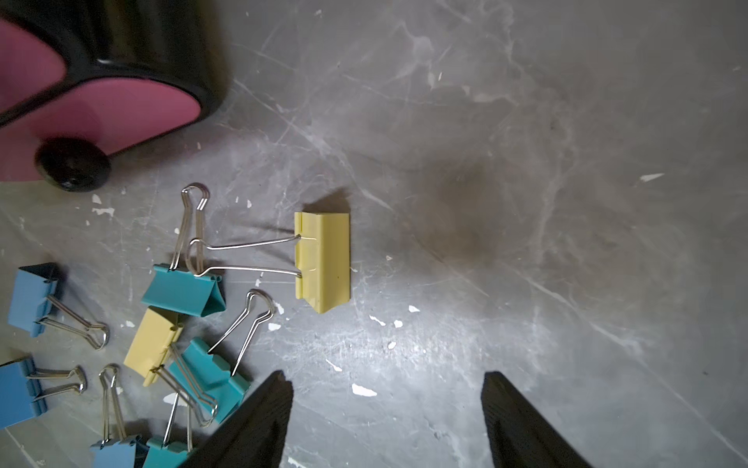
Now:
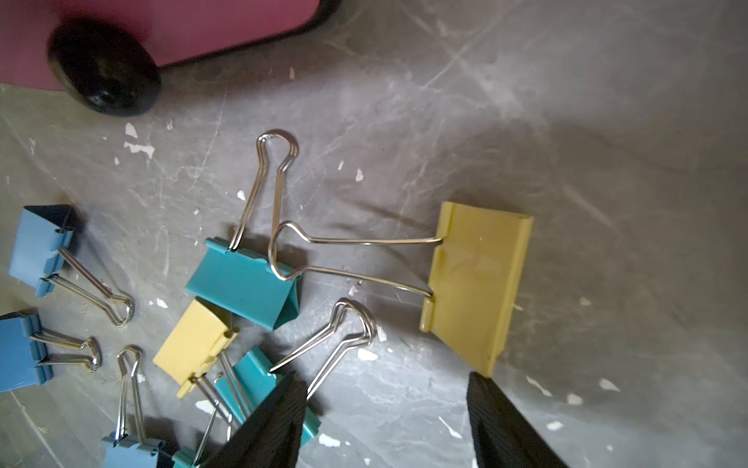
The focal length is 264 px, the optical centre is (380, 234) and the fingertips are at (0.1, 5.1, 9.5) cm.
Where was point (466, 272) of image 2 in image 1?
[313, 254]
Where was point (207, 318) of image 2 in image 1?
[159, 320]
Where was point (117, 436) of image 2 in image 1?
[103, 441]
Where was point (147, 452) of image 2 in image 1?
[126, 444]
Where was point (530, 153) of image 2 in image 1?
[340, 173]
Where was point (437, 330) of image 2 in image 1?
[305, 296]
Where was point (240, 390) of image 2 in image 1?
[189, 371]
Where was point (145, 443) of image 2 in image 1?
[125, 439]
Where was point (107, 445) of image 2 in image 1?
[95, 449]
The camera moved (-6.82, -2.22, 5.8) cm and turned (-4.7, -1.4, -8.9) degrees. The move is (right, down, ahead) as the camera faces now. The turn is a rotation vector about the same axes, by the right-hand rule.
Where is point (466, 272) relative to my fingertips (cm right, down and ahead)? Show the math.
Same point in image 1: (313, 254)
Lens distortion: small
Corrected for the turn = (313, 254) rotated by (4.7, 1.4, 8.9) degrees = (319, 222)
Shift in x = 319 - 466 = -147 px
Pixels from centre = 319 - 380 = -61 px
Depth = (focal length * move right - pixels from centre * move ahead) / shift = (264 * (-6.82) - (-61) * 5.8) / (-147) = (-1800.48 - (-353.8)) / (-147) = -1446.68 / (-147) = 9.8 cm
Right of the camera = (x - centre x) * depth / focal length = (466 - 380) * 9.8 / 264 = 3.2 cm
Down from the camera = (y - centre y) * depth / focal length = (272 - 234) * 9.8 / 264 = 1.4 cm
From the fingertips = (right, down, depth) - fingertips = (3.2, 1.4, 9.8) - (0.1, 5.1, 9.5) = (3.1, -3.7, 0.3) cm
Between the fingers? no
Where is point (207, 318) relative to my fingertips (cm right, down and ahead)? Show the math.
Same point in image 1: (159, 320)
Lens distortion: small
Corrected for the turn = (159, 320) rotated by (4.7, 1.4, 8.9) degrees = (165, 262)
Shift in y = 262 - 318 = -56 px
Pixels from centre = 262 - 234 = 28 px
Depth = (focal length * move down - pixels from centre * move ahead) / shift = (264 * (-2.22) - 28 * 5.8) / (-56) = (-586.08 - 162.4) / (-56) = -748.48 / (-56) = 13.4 cm
Right of the camera: about -8.9 cm
Down from the camera: about 4.0 cm
From the fingertips = (right, down, depth) - fingertips = (-8.9, 4.0, 13.4) - (0.1, 5.1, 9.5) = (-9.0, -1.1, 3.9) cm
Between the fingers? no
